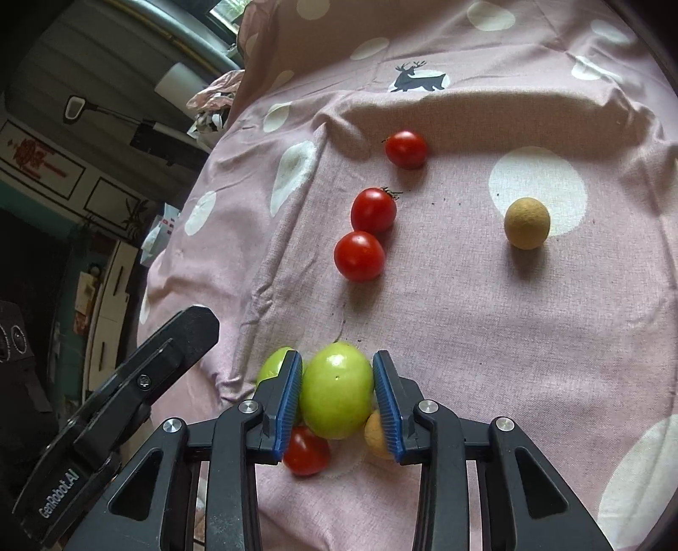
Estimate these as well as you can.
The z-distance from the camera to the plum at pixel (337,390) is one hundred four millimetres.
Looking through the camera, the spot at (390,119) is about one hundred sixty-one millimetres away.
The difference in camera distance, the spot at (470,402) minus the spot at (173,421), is thirty-nine millimetres.
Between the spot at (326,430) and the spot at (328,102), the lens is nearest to the spot at (326,430).
